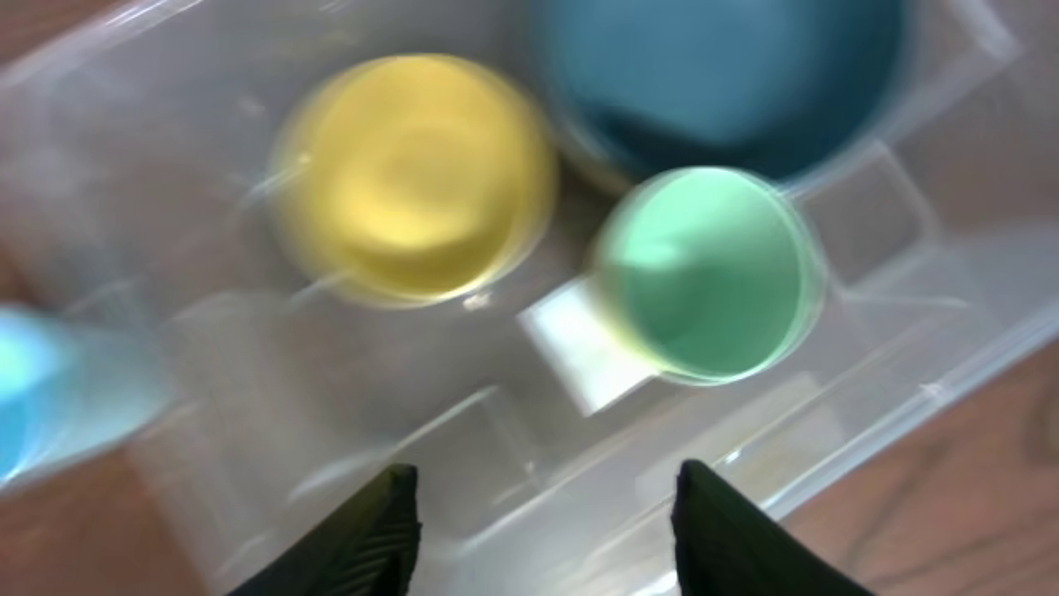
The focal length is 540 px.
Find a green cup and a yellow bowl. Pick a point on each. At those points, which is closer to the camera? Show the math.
Green cup: at (707, 280), depth ≈ 26.0 cm
Yellow bowl: at (417, 163), depth ≈ 29.6 cm
Depths: 26.0 < 29.6
Closer: green cup
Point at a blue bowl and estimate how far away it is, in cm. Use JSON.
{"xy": [733, 83], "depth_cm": 28.9}
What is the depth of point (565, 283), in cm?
31.8
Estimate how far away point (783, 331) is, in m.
0.199
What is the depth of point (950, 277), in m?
0.320
